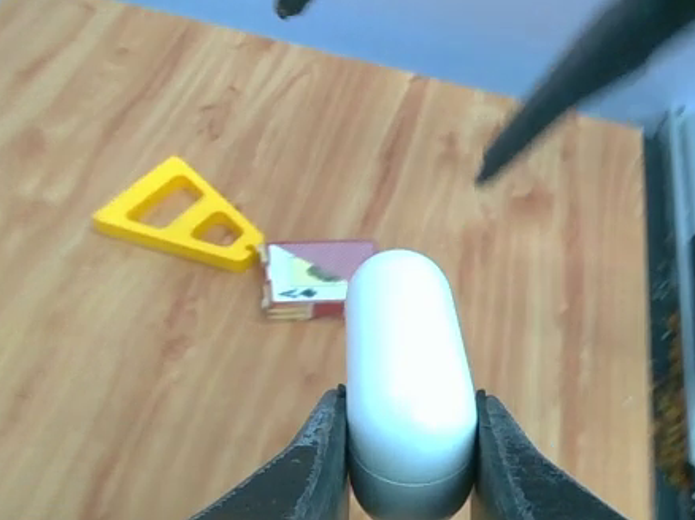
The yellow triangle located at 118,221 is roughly 11.6 cm across.
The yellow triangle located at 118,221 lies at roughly 54.6 cm from the camera.
